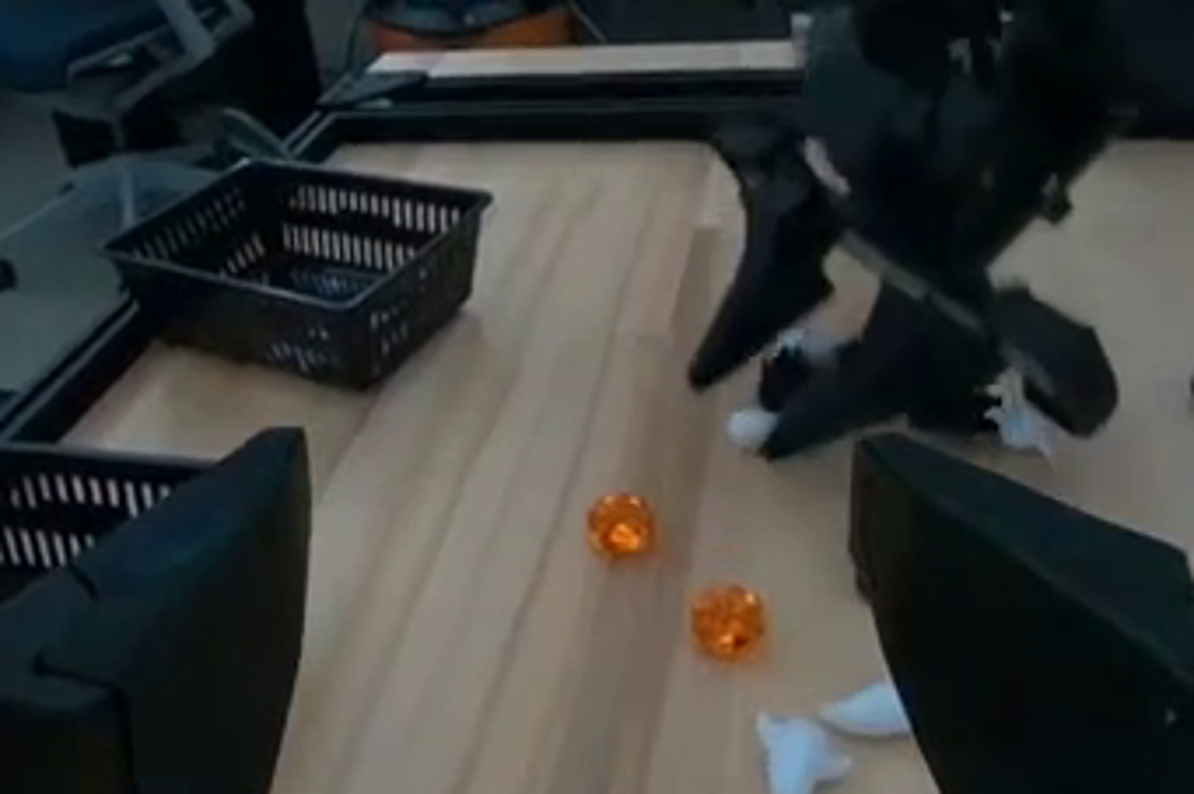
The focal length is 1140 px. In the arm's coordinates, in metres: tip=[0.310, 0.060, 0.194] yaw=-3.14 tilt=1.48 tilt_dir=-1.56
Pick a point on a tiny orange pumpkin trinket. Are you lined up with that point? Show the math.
Tiny orange pumpkin trinket: pixel (621, 519)
Spot straight below the gripper: below the picture
Offset right in the picture ≈ 0.001 m
Offset up in the picture ≈ 0.231 m
Picture right, in the arm's axes = (cos(yaw), sin(yaw)) = (cos(-3.14), sin(-3.14)) = (-1.000, -0.002)
Picture up, in the arm's axes = (-sin(yaw), cos(yaw)) = (0.002, -1.000)
Move = offset right × picture right + offset up × picture up = 0.001 × (-1.000, -0.002) + 0.231 × (0.002, -1.000) = (-0.001, -0.231) m
New position = tip + move = (0.310, 0.060) + (-0.001, -0.231) = (0.309, -0.171) m
Distance to move = √((-0.001)² + (-0.231)²) = 0.231 m
Lined up (within 0.02 m)? 0.231 ≥ 0.02, so no
